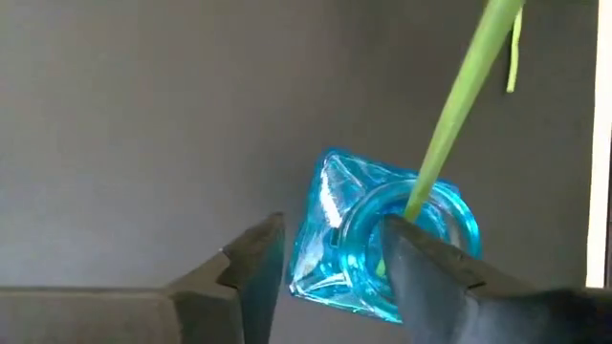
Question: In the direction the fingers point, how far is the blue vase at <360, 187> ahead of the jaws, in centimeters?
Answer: The along-axis distance from the fingertips to the blue vase at <360, 187> works out to 1.5 centimeters.

